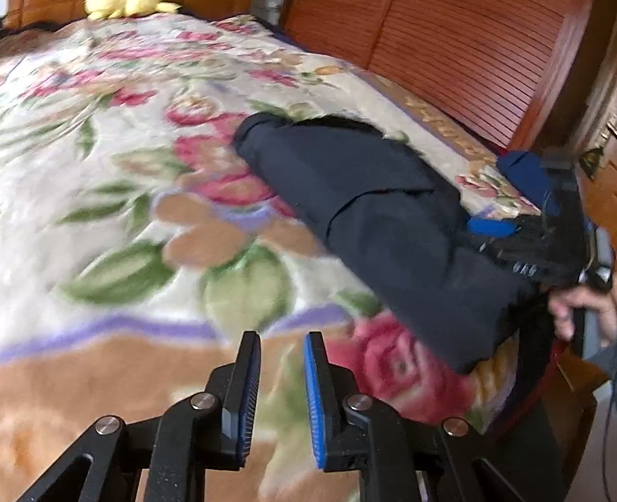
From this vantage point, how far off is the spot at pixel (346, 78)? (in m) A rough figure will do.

0.73 m

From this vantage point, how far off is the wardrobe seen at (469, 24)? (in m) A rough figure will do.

0.68 m

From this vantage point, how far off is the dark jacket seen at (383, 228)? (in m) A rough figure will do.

0.25 m

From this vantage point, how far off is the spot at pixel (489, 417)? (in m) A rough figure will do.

0.19 m

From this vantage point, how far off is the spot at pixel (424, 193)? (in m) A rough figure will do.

0.28 m

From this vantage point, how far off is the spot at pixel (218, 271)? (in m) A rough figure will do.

0.22 m

